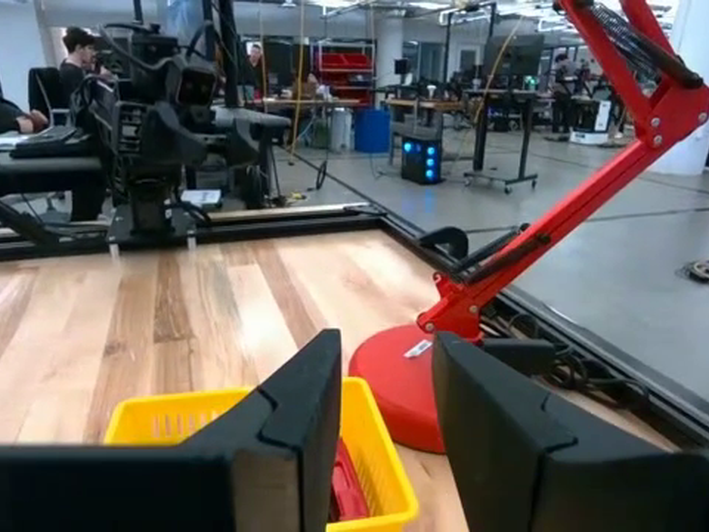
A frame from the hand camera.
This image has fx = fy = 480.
Q: What's the z-distance of the surface at 213,216 from the camera?
A: 0.80 metres
Q: What's the z-distance of the surface at 694,281 from the camera?
A: 3.07 metres
Q: What's the z-distance of the surface at 282,485 from the camera?
A: 0.05 metres
Q: What's the z-distance of the surface at 494,390 from the camera?
A: 0.08 metres
Q: What's the z-distance of the surface at 560,123 from the camera?
A: 5.44 metres
Q: What's the z-distance of the surface at 378,39 from the camera?
A: 4.90 metres
Q: Estimate how far from the lens the surface at 662,188 is.
A: 5.33 metres
